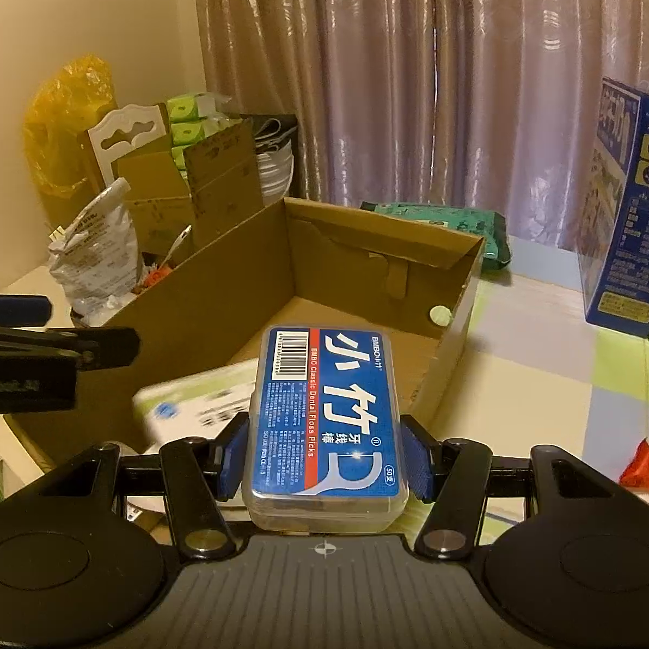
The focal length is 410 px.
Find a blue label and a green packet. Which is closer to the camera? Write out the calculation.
Blue label: at (324, 436), depth ~ 11.8 cm
Green packet: at (481, 222), depth ~ 48.2 cm
Depths: 11.8 < 48.2
Closer: blue label
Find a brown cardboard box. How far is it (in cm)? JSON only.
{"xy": [302, 262], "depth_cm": 42.3}
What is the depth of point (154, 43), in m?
1.255
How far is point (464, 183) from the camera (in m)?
1.258
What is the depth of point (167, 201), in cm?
92.9
